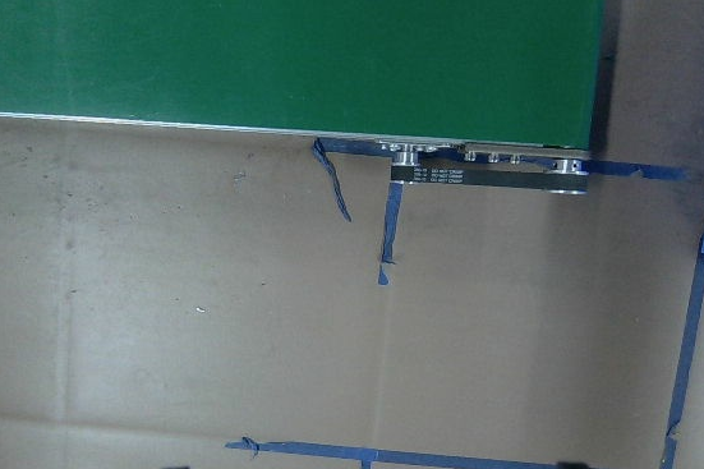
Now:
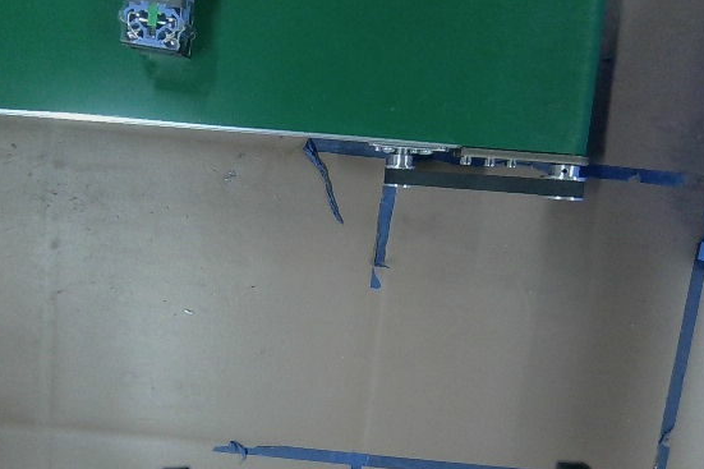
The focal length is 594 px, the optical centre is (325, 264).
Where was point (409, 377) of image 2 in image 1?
[417, 372]
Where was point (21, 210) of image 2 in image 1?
[36, 211]
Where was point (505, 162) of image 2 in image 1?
[509, 158]
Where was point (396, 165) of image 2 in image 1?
[402, 162]
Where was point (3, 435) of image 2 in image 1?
[19, 432]
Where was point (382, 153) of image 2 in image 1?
[388, 152]
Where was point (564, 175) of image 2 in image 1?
[566, 169]
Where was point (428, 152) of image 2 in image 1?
[433, 149]
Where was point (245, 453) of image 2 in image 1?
[257, 449]
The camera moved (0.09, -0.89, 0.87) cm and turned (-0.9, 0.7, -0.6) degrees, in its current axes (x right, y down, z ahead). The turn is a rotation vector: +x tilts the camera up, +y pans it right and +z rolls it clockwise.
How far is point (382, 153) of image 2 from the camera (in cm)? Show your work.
In image 1: (388, 152)
Lens distortion: small
Corrected for the turn = (388, 152) rotated by (0.9, -0.7, 0.6) degrees = (382, 143)
Disparity in y = 143 - 153 = -10 px
Pixels from centre = 143 - 264 = -121 px
Depth = (focal length * move down - pixels from centre * move ahead) / disparity = (594 * (-0.89) - (-121) * 0.87) / (-10) = (-528.66 - (-105.27)) / (-10) = -423.39 / (-10) = 42.3 cm
